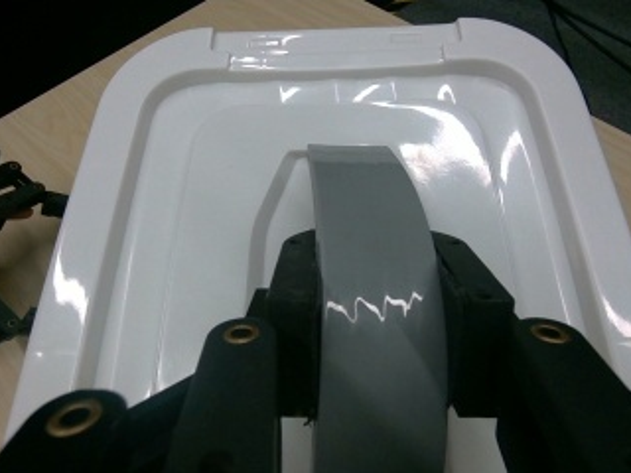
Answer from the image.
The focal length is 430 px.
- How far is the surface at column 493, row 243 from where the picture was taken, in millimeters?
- 115mm
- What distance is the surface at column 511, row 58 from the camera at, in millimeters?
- 147mm
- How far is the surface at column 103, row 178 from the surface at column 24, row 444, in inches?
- 3.8in
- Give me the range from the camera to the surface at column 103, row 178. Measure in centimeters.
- 13.6cm
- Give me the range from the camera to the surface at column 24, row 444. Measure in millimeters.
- 54mm
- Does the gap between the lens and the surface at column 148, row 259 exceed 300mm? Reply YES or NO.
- NO
